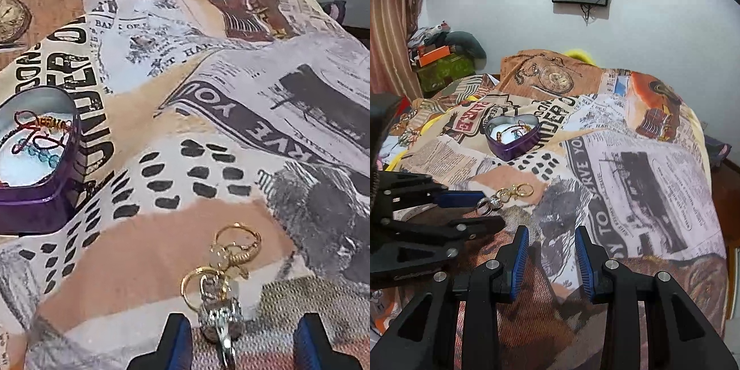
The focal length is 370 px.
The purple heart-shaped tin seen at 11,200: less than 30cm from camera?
yes
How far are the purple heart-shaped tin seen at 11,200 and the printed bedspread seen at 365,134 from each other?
23.4cm
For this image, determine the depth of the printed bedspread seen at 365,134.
24.3cm
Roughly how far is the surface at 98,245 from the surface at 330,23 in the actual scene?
50.4cm
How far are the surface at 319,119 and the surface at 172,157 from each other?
11.9cm
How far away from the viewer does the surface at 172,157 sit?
18.0cm
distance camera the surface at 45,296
15.4cm
